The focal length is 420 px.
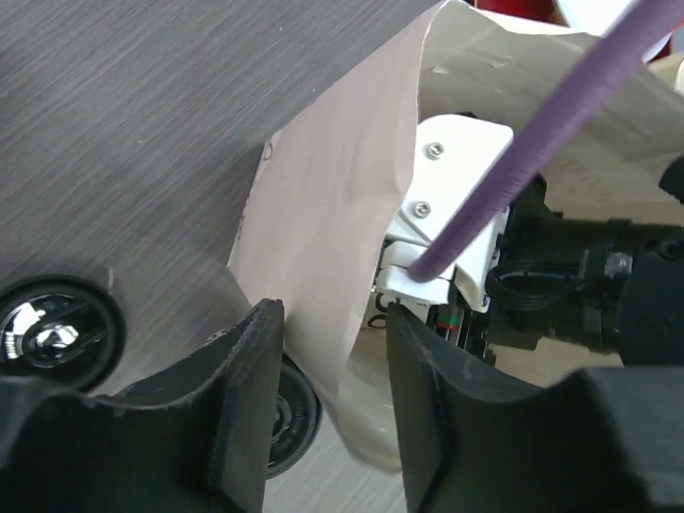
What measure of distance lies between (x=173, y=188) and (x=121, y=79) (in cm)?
9.0

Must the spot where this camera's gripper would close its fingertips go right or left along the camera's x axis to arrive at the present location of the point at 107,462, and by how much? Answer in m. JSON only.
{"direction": "left", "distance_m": 0.019}

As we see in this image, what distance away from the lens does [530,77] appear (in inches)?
6.06

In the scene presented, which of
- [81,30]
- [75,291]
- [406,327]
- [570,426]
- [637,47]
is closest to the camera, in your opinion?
[570,426]

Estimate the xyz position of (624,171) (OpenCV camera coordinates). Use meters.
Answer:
(0.151, -0.047, 0.223)

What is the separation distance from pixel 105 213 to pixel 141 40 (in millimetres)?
138

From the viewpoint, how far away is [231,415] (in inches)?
2.85

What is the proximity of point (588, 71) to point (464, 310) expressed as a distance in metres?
0.114

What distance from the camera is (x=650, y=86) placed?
0.510ft

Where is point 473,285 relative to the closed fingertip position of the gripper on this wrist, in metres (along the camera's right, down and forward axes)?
(0.055, -0.008, 0.015)

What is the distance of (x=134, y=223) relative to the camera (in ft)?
1.073

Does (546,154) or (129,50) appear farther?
(129,50)

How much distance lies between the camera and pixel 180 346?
1.126 ft

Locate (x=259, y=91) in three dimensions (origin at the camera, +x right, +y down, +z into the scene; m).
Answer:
(-0.072, -0.143, 0.358)

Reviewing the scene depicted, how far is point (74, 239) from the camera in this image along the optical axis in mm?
312

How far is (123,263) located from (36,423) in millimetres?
328

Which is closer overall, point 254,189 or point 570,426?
point 570,426

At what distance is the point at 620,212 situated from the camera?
0.264 metres

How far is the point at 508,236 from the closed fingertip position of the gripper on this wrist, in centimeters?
8.7

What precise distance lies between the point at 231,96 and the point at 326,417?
0.298 meters

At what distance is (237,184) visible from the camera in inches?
13.97

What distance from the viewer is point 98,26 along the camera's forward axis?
1.024 ft

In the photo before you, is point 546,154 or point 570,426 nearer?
point 570,426

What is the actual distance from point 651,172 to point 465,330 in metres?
0.137

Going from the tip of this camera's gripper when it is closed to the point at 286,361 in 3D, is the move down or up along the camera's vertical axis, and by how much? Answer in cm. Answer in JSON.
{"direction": "down", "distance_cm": 4.4}

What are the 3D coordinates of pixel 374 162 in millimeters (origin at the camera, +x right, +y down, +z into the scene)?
(10, -31, 135)

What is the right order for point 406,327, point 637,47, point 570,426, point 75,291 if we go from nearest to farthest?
1. point 570,426
2. point 637,47
3. point 406,327
4. point 75,291
